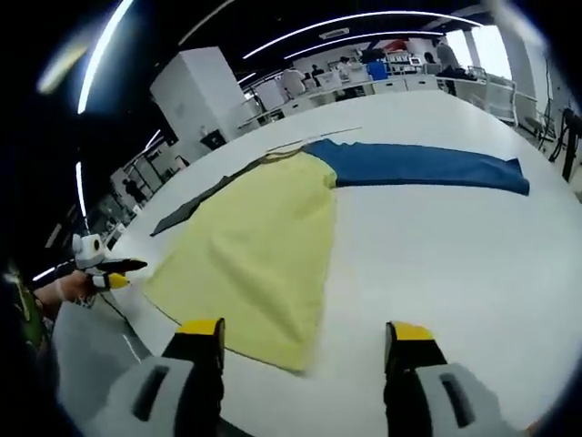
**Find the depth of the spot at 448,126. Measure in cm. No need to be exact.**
28 cm

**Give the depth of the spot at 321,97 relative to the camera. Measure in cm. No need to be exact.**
227 cm

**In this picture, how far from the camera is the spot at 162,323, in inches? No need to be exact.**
7 in

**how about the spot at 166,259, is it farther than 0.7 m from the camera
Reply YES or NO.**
NO

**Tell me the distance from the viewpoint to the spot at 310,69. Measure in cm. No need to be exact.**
455 cm

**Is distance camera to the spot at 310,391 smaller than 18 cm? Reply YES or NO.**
YES

